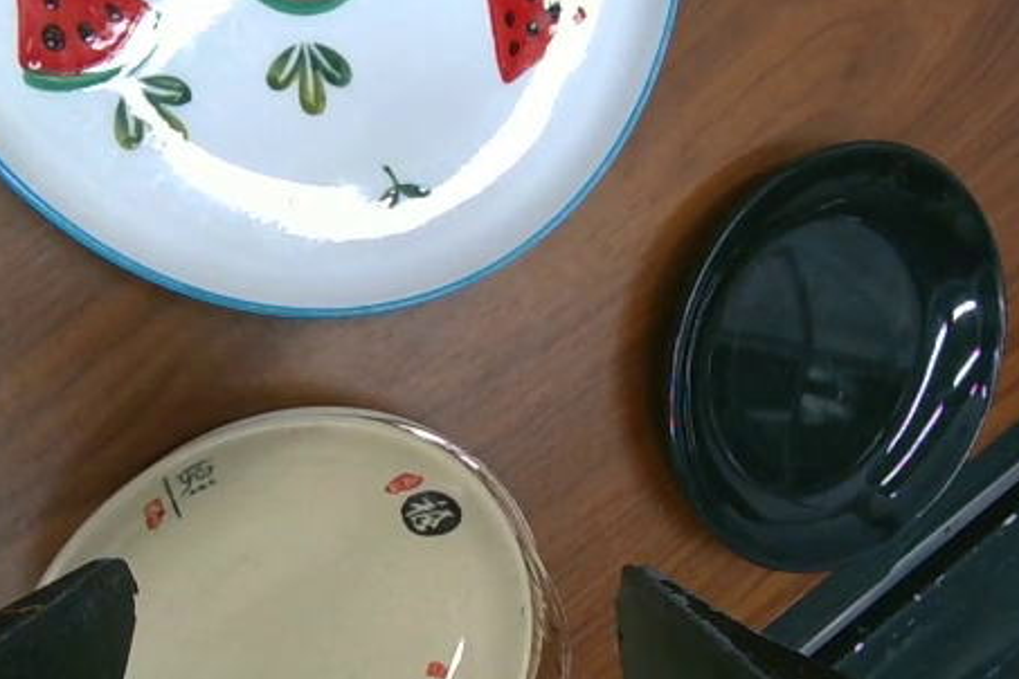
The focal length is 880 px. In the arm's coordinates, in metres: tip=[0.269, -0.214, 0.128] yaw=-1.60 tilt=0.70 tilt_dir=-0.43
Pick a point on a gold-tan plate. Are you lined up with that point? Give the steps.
Gold-tan plate: at (309, 666)
Where the gripper would land if lowered straight down: (279, 459)
Gap right in the picture ~ 0.009 m
Gap up in the picture ~ -0.066 m
Picture right, in the arm's axes = (cos(yaw), sin(yaw)) = (cos(-1.60), sin(-1.60)) = (-0.029, -1.000)
Picture up, in the arm's axes = (-sin(yaw), cos(yaw)) = (1.000, -0.029)
Move = gap right * picture right + gap up * picture up = 0.009 * (-0.029, -1.000) + (-0.066) * (1.000, -0.029) = (-0.066, -0.007) m
Goal = tip + move = (0.269, -0.214) + (-0.066, -0.007) = (0.203, -0.221) m
Distance to move = sqrt((-0.066)**2 + (-0.007)**2) = 0.066 m
Lined up (within 0.02 m)? 0.066 >= 0.02, so no
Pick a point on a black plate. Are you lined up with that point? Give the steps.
Black plate: at (835, 349)
Where the gripper would land if lowered straight down: (279, 459)
Gap right in the picture ~ 0.205 m
Gap up in the picture ~ 0.022 m
Picture right, in the arm's axes = (cos(yaw), sin(yaw)) = (cos(-1.60), sin(-1.60)) = (-0.029, -1.000)
Picture up, in the arm's axes = (-sin(yaw), cos(yaw)) = (1.000, -0.029)
Move = gap right * picture right + gap up * picture up = 0.205 * (-0.029, -1.000) + 0.022 * (1.000, -0.029) = (0.016, -0.206) m
Goal = tip + move = (0.269, -0.214) + (0.016, -0.206) = (0.285, -0.420) m
Distance to move = sqrt(0.016**2 + (-0.206)**2) = 0.207 m
Lined up (within 0.02 m)? 0.207 >= 0.02, so no
